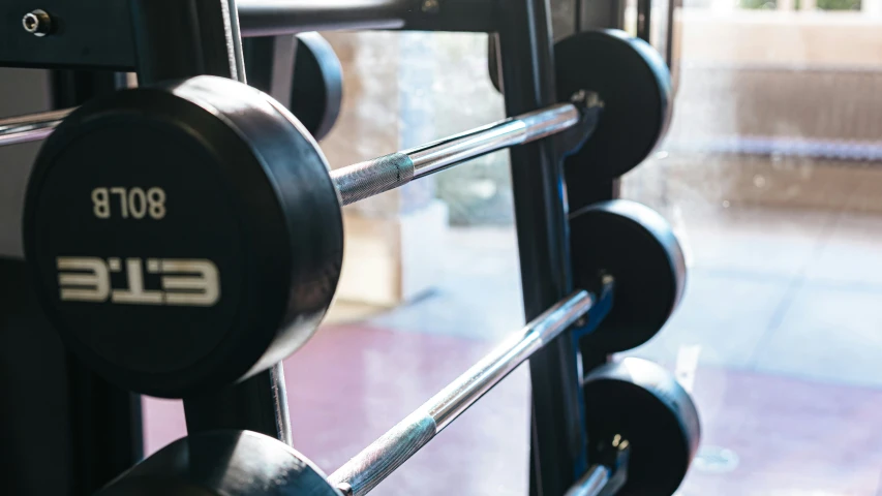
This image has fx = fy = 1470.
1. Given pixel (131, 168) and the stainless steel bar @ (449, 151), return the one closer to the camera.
pixel (131, 168)
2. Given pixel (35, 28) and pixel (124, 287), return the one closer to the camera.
pixel (124, 287)
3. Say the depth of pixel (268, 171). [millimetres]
945
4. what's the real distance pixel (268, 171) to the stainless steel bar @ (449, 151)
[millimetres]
474
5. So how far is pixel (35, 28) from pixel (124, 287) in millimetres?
503
